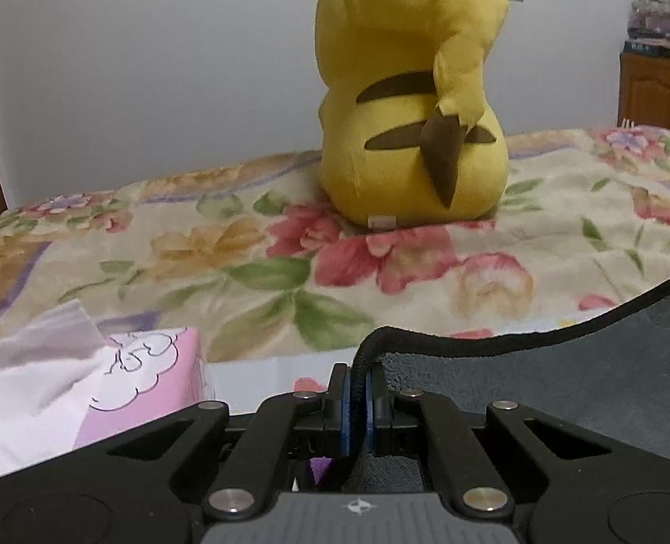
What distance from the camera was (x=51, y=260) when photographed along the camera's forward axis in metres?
0.463

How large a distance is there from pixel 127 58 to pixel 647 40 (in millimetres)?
1989

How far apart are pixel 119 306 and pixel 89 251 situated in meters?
0.149

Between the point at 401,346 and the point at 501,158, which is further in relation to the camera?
the point at 501,158

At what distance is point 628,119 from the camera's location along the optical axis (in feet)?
4.764

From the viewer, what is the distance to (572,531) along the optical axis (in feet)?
0.150

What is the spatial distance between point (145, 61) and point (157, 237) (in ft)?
3.470

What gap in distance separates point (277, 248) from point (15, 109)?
1.492m

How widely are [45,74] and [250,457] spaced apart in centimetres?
169.8

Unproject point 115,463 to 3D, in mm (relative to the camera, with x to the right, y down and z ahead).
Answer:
(-40, 34, 65)

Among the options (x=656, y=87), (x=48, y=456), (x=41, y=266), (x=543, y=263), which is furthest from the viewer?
(x=656, y=87)

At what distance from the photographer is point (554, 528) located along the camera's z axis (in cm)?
4.7

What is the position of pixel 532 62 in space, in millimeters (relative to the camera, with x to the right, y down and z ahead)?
(751, -819, 1392)

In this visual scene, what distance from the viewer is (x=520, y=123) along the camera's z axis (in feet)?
4.973

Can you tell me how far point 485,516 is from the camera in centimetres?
5.4

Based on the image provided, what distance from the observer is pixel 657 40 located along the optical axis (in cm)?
115.6

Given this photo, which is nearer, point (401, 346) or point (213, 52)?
point (401, 346)

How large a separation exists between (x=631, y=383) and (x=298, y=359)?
0.209 meters

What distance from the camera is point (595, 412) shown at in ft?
0.593

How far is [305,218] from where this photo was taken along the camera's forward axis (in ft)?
1.768

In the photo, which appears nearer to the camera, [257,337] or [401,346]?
[401,346]

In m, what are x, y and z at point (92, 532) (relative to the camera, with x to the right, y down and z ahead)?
(-0.036, 0.037, 0.046)

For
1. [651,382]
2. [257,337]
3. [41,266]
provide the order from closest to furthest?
[651,382] < [257,337] < [41,266]
